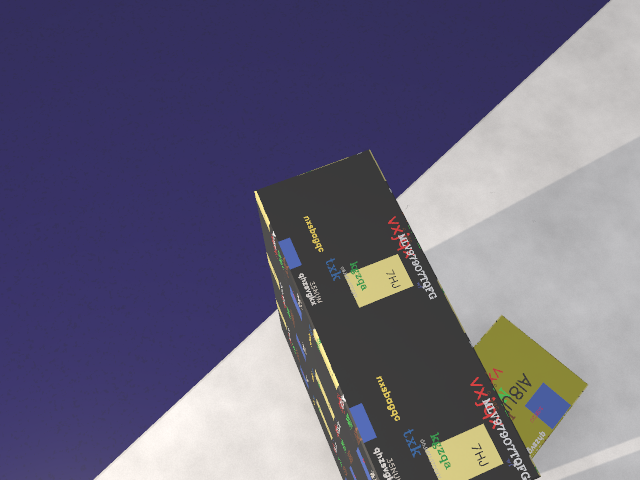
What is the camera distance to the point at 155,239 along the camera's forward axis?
125.9 centimetres

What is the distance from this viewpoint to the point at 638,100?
58.4 cm

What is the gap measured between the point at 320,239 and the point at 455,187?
0.29m

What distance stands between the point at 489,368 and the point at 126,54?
48.80 inches

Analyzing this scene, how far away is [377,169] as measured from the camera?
0.30 m

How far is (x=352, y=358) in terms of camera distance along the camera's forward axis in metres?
0.27

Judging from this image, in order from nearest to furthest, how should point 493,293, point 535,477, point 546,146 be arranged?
point 535,477 < point 493,293 < point 546,146

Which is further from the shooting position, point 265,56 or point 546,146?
point 265,56

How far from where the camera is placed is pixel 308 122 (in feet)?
4.49

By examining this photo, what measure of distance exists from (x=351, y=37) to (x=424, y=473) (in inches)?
52.50

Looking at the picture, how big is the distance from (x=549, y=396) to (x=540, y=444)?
3.3 centimetres

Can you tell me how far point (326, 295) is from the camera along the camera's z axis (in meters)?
0.28

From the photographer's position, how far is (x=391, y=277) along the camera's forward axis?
11.03 inches

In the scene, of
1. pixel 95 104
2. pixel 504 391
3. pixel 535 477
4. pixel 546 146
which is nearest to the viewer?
pixel 535 477

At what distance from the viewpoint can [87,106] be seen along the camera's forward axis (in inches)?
54.68

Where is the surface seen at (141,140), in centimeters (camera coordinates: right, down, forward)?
(-37.1, -20.7, 135.3)

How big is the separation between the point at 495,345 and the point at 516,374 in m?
0.02

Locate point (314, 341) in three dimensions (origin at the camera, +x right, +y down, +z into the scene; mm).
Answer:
(-2, 44, 285)

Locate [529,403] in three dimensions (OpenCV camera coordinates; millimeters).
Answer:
(143, 112, 445)

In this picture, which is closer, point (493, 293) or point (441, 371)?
point (441, 371)

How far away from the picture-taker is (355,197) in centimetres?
29.6

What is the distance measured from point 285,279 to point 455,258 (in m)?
0.24

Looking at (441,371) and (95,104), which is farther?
(95,104)
